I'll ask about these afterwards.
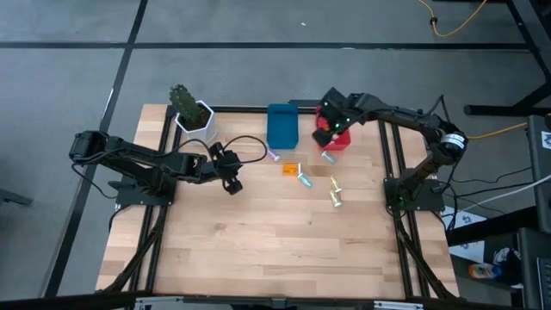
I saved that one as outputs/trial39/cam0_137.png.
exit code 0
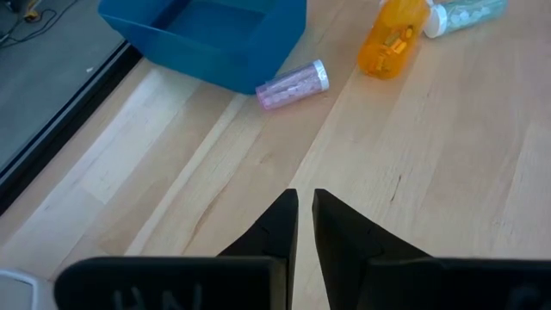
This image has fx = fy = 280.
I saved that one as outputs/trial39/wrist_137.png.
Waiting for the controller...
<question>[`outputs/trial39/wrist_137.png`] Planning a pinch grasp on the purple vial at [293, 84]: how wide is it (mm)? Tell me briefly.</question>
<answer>Somewhere near 25 millimetres.</answer>
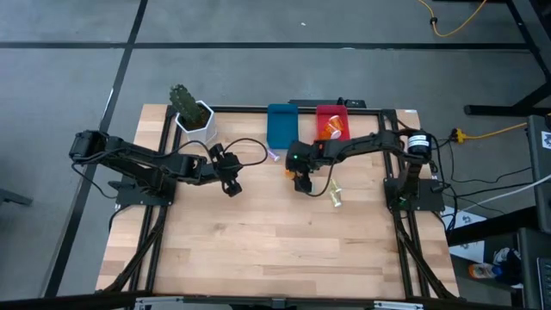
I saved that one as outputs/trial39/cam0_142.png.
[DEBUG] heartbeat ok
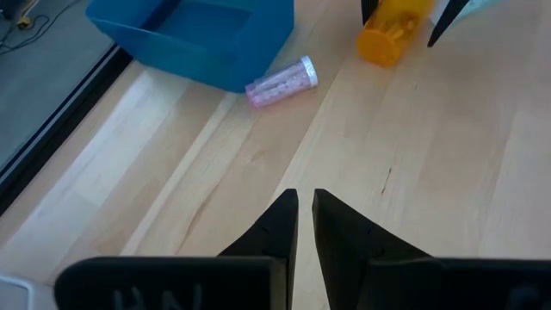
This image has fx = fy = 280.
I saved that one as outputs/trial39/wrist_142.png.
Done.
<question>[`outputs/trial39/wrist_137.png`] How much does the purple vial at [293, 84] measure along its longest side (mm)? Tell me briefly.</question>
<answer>62 millimetres end to end.</answer>
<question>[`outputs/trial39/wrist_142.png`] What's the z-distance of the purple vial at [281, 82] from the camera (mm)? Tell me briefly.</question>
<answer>About 245 millimetres.</answer>
